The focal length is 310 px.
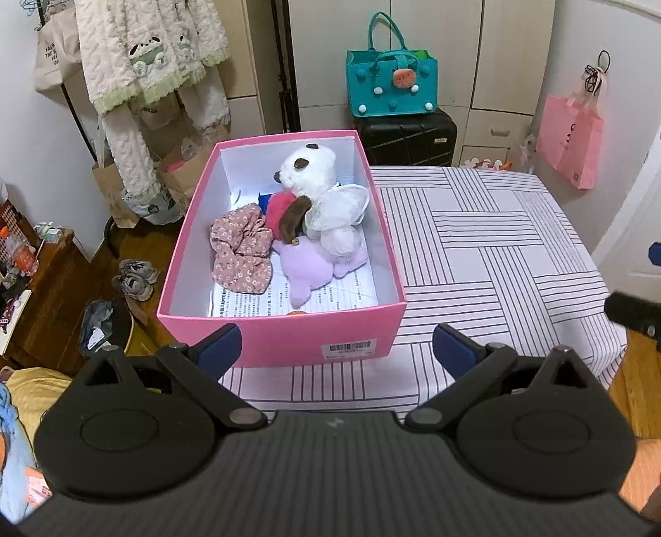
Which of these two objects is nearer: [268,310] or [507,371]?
[507,371]

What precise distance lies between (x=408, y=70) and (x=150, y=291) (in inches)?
50.60

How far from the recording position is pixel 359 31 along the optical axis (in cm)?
85.5

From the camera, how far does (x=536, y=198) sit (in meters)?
0.482

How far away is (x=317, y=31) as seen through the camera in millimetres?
847

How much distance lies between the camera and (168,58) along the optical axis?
670 mm

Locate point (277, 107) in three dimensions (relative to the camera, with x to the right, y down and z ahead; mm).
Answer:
(-258, -677, 1288)

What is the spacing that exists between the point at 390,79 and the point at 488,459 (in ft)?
3.296

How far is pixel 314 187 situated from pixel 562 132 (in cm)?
102.4

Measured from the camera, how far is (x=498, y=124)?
3.701ft

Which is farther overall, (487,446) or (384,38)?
(384,38)

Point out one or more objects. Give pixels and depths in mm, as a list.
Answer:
- striped table [496, 247]: 407 mm
- pink box [285, 337]: 247 mm

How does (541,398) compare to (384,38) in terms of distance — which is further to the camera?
(384,38)

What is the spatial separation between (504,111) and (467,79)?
243 mm

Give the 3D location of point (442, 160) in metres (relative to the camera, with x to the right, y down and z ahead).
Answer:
(0.390, -0.339, 1.027)

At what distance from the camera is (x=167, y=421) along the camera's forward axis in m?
0.049

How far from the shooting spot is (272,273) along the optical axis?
384mm

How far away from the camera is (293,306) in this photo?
0.343 metres
